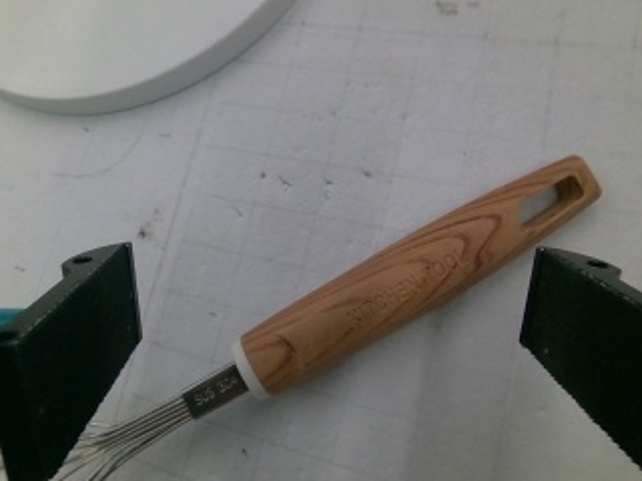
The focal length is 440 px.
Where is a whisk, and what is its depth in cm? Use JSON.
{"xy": [404, 283], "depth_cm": 12.8}
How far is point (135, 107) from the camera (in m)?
0.186
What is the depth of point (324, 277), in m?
0.152
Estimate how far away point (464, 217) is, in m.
0.132
